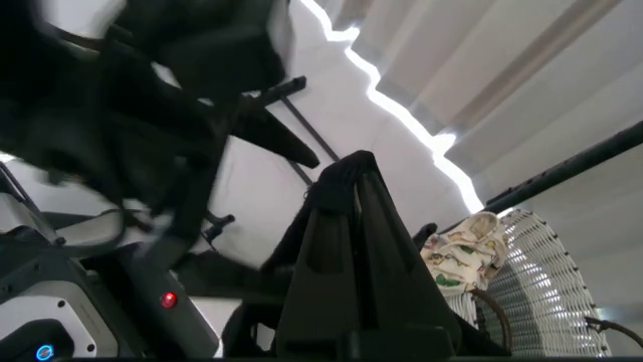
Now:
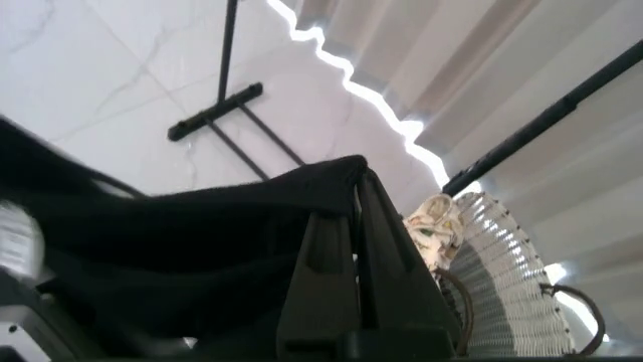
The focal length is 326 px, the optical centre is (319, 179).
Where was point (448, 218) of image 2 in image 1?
[492, 238]
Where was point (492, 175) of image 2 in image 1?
[540, 193]
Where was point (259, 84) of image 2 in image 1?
[303, 78]
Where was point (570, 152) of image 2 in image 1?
[634, 177]
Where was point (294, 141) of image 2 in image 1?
[333, 138]
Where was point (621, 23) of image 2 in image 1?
out of view
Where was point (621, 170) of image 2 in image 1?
out of view
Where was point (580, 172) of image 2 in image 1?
out of view
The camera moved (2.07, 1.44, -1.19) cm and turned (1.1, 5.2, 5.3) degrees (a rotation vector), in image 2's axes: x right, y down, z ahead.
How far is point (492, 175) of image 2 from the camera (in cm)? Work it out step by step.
Same point in image 1: (540, 193)
Lens distortion: small
Corrected for the turn = (540, 193) rotated by (-1.1, -5.2, -5.3) degrees = (500, 180)
Shift in x = 500 - 492 = 8 px, too small to triangulate
Depth ~ 100.4 cm
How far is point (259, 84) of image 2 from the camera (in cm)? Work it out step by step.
Same point in image 1: (303, 78)
Lens distortion: small
Corrected for the turn = (303, 78) rotated by (-1.1, -5.2, -5.3) degrees = (264, 87)
Shift in x = 264 - 259 = 5 px, too small to triangulate
Depth ~ 125.3 cm
